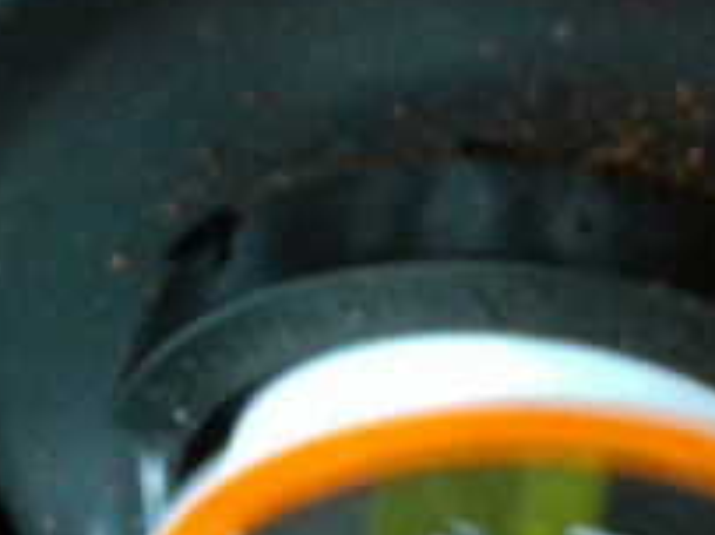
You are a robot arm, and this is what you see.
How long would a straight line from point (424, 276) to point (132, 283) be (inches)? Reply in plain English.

Around 1.0 inches, point to point.

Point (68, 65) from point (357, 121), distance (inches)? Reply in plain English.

The distance is about 0.7 inches.

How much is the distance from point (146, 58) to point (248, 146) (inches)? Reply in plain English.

Close to 0.3 inches.

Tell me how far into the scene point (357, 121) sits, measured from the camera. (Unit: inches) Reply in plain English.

The camera is 2.6 inches from point (357, 121).

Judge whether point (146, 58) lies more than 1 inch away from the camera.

yes

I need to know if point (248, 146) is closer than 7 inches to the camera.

yes

